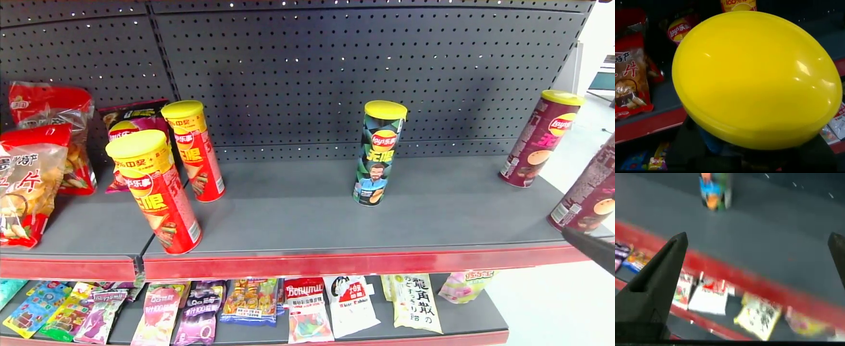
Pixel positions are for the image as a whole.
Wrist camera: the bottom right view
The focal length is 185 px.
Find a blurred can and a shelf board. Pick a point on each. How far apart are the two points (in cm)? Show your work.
Blurred can: at (714, 178), depth ≈ 32.7 cm
Shelf board: at (788, 240), depth ≈ 37.1 cm
Offset across the image ≈ 18.0 cm
Depth offset = 37.1 − 32.7 = 4.4 cm
Total distance = √(offset across the image² + depth offset²) = √(18.0² + 4.4²) = 18.5 cm
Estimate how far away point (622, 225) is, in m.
0.357
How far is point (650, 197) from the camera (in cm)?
41.8
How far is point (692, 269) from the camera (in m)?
0.337
